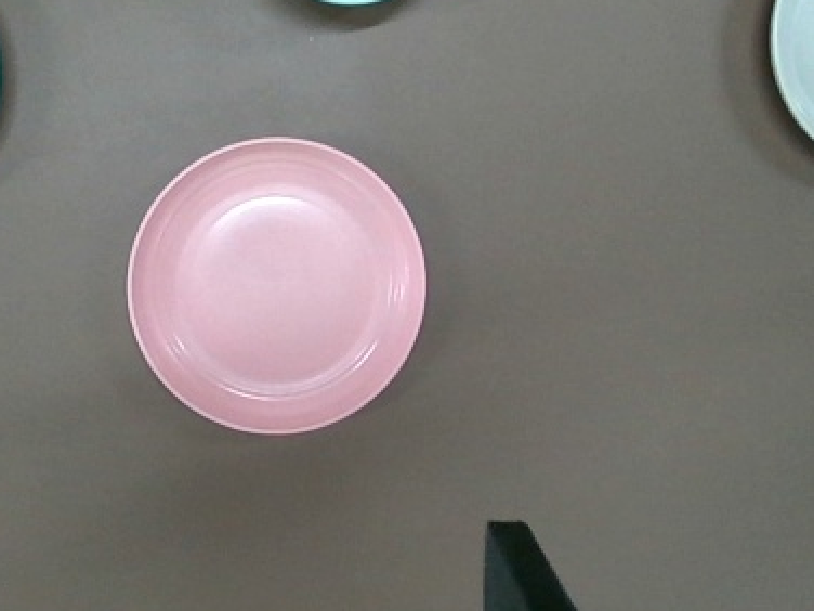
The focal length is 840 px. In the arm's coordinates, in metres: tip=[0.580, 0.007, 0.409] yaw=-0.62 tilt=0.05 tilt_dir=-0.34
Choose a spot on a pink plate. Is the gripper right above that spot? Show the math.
Pink plate: at (278, 263)
Going straight down, the gripper lands at: (247, 272)
Offset right in the image ≈ 0.022 m
Offset up in the image ≈ 0.006 m
Image right, in the arm's axes = (cos(yaw), sin(yaw)) = (cos(-0.62), sin(-0.62)) = (0.814, -0.581)
Image up, in the arm's axes = (-sin(yaw), cos(yaw)) = (0.581, 0.814)
Move = offset right × image right + offset up × image up = 0.022 × (0.814, -0.581) + 0.006 × (0.581, 0.814) = (0.021, -0.008) m
New position = tip + move = (0.580, 0.007) + (0.021, -0.008) = (0.601, -0.001) m
Distance to move = √(0.021² + (-0.008)²) = 0.022 m
Lined up (within 0.02 m)? 0.022 ≥ 0.02, so no
